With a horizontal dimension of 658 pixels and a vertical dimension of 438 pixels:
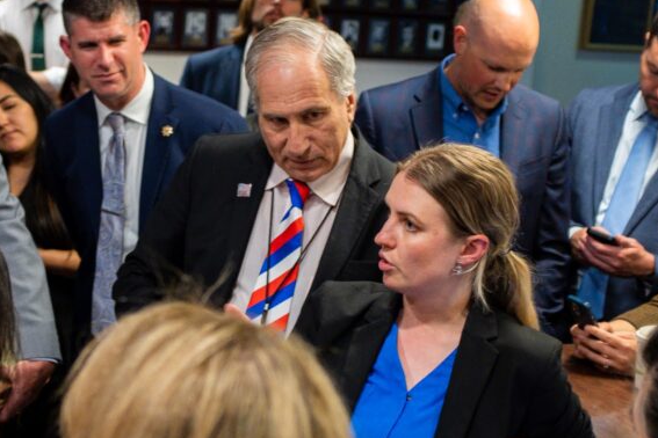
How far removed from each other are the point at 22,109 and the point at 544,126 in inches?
68.2

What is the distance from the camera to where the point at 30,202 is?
12.1 ft

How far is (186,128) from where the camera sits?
3.36 meters

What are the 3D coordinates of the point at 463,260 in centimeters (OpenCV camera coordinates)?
(27, 9, 232)

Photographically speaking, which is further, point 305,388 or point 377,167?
point 377,167

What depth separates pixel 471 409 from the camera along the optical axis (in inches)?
88.7

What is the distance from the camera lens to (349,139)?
275 cm

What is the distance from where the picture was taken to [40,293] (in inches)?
113

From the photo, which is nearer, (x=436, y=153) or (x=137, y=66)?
(x=436, y=153)

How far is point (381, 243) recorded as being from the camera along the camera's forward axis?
2.34 meters

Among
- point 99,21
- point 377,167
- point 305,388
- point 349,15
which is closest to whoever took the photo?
point 305,388

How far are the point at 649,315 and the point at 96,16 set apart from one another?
1.81 m

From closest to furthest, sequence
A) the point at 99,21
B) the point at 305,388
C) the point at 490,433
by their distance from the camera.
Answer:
the point at 305,388 < the point at 490,433 < the point at 99,21

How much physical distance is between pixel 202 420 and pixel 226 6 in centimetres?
828

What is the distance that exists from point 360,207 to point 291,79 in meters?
0.35

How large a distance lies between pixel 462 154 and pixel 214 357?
150cm

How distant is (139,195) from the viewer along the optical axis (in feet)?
10.9

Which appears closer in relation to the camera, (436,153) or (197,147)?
(436,153)

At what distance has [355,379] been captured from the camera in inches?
92.2

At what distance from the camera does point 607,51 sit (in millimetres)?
10809

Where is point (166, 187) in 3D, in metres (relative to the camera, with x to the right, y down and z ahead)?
(-0.46, -0.09, 3.09)

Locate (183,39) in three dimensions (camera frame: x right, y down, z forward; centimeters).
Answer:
(-115, -143, 879)

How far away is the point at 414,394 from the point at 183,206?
2.83 ft
